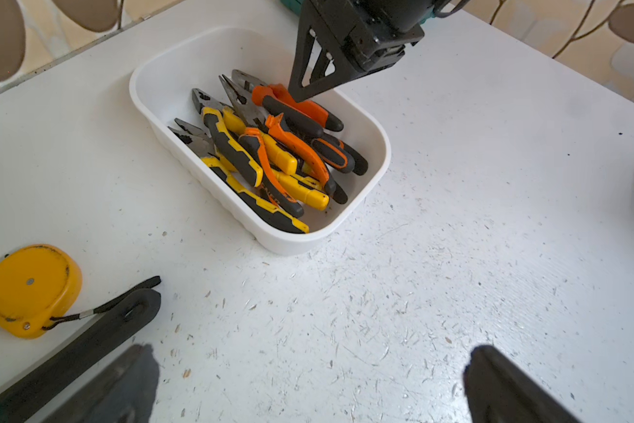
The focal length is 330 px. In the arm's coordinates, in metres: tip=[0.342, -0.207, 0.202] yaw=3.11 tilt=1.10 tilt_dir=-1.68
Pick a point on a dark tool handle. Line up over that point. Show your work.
Dark tool handle: pixel (135, 310)
Going straight down, the gripper lands at: (277, 399)
Error right in the picture ≈ -0.117 m
Error up in the picture ≈ 0.054 m
Picture right, in the arm's axes = (cos(yaw), sin(yaw)) = (cos(3.11), sin(3.11)) = (-1.000, 0.032)
Picture up, in the arm's axes = (-sin(yaw), cos(yaw)) = (-0.032, -1.000)
Move = error right × picture right + error up × picture up = -0.117 × (-1.000, 0.032) + 0.054 × (-0.032, -1.000) = (0.115, -0.058) m
Target = tip + move = (0.342, -0.207) + (0.115, -0.058) = (0.457, -0.265) m
Distance to move = √(0.115² + (-0.058)²) = 0.129 m
Lined up already (within 0.02 m)? 0.129 ≥ 0.02, so no
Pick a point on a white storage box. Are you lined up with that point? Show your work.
White storage box: pixel (186, 66)
Going straight down, the gripper lands at: (277, 399)
Error right in the picture ≈ -0.123 m
Error up in the picture ≈ 0.292 m
Picture right, in the arm's axes = (cos(yaw), sin(yaw)) = (cos(3.11), sin(3.11)) = (-1.000, 0.032)
Picture up, in the arm's axes = (-sin(yaw), cos(yaw)) = (-0.032, -1.000)
Move = error right × picture right + error up × picture up = -0.123 × (-1.000, 0.032) + 0.292 × (-0.032, -1.000) = (0.114, -0.296) m
Target = tip + move = (0.342, -0.207) + (0.114, -0.296) = (0.456, -0.503) m
Distance to move = √(0.114² + (-0.296)²) = 0.317 m
Lined up (within 0.02 m)? 0.317 ≥ 0.02, so no
